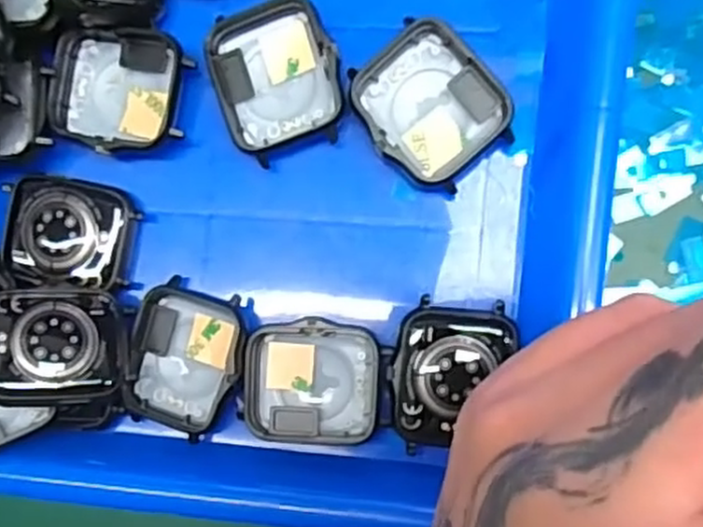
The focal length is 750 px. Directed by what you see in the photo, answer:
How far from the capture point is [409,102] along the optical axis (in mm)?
246

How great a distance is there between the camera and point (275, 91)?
25.1 cm

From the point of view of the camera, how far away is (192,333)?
24.4 cm

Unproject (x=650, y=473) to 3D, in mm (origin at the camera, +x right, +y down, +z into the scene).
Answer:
(46, 33, 114)

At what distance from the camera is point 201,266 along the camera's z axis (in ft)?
0.825

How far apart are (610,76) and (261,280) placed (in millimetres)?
120

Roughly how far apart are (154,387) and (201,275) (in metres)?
0.041

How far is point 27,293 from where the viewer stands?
0.230m

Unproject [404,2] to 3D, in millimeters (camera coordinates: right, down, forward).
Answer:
(16, -80, 254)

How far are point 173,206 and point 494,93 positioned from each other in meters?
0.110

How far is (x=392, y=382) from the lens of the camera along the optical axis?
0.232 meters

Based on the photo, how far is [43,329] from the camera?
0.225 metres

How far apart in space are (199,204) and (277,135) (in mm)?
36

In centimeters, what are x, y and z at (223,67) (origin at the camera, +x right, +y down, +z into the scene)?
(-4.2, -6.0, 25.0)

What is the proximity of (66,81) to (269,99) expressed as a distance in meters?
0.067

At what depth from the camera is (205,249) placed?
25.2cm

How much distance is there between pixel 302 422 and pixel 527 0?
15.0cm

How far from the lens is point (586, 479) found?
0.384 ft
